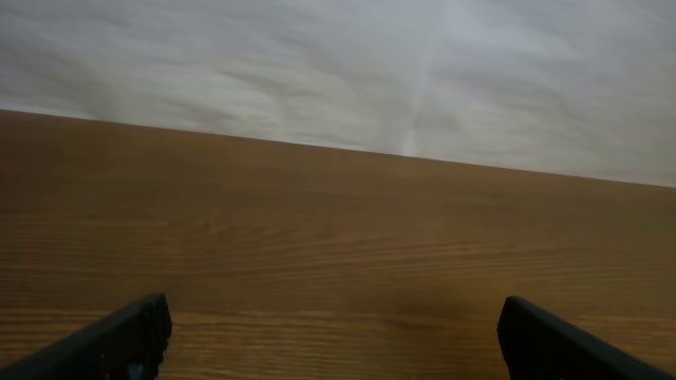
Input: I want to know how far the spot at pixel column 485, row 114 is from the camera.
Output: Looks like 65.3 cm.
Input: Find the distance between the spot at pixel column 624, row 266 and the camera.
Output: It's about 47.5 cm away.
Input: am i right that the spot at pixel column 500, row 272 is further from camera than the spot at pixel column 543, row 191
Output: Nope
